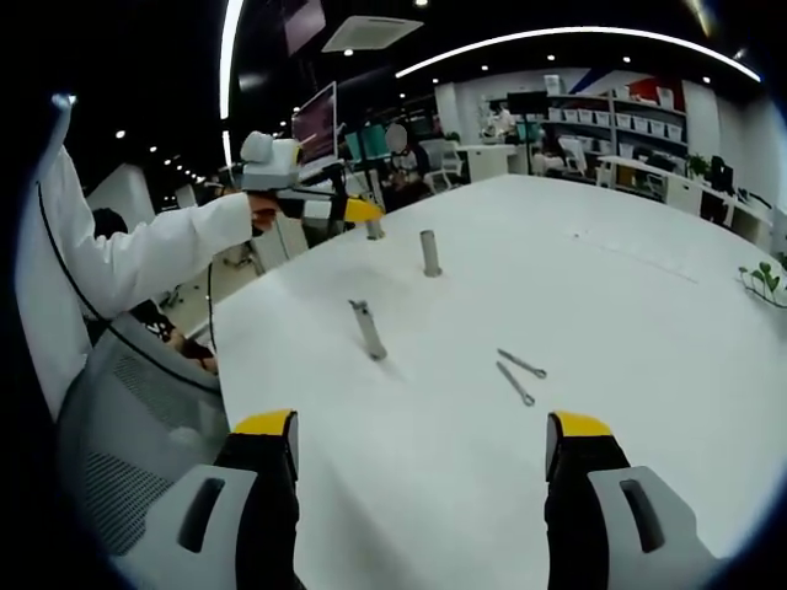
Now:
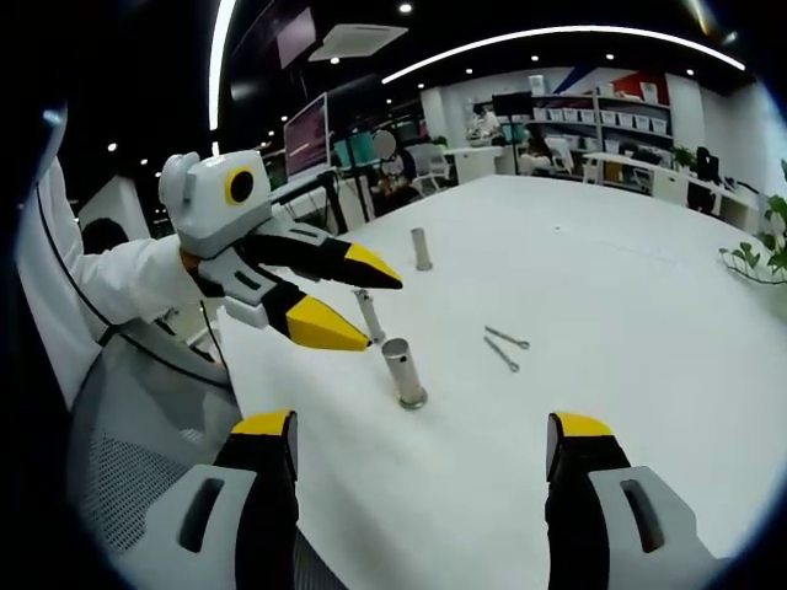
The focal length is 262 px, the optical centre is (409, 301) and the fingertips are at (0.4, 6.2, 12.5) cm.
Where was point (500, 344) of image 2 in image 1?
[514, 371]
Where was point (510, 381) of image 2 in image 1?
[523, 416]
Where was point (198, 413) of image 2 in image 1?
[187, 418]
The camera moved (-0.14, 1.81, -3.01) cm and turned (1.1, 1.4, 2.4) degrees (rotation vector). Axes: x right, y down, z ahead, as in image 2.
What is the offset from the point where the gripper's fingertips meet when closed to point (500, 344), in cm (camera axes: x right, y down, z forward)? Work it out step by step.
Same point in image 1: (514, 371)
Lens distortion: too large to triangulate
Depth by eye ≈ 24.5 cm
Right of the camera ≈ 8.9 cm
Down from the camera ≈ 4.2 cm
Offset = (right, down, depth) - fingertips = (8.9, 4.2, 24.5) - (0.4, 6.2, 12.5) = (8.5, -2.0, 12.0) cm
Between the fingers? no
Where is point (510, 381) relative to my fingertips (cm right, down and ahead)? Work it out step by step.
Same point in image 1: (523, 416)
Lens distortion: too large to triangulate
Depth by eye ≈ 20.6 cm
Right of the camera ≈ 8.7 cm
Down from the camera ≈ 6.9 cm
Offset = (right, down, depth) - fingertips = (8.7, 6.9, 20.6) - (0.4, 6.2, 12.5) = (8.3, 0.7, 8.1) cm
Between the fingers? no
